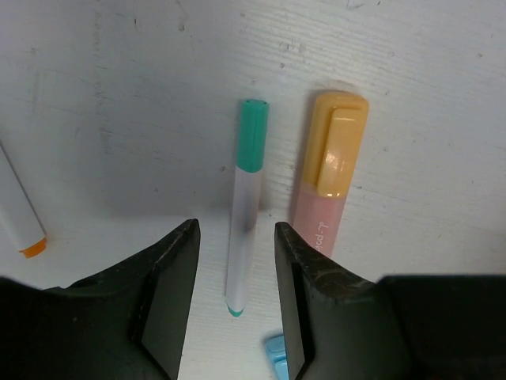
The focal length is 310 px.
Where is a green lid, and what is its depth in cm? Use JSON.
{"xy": [255, 110], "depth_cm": 13.2}
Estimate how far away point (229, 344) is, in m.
0.21
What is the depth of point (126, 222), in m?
0.16
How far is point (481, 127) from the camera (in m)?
0.15
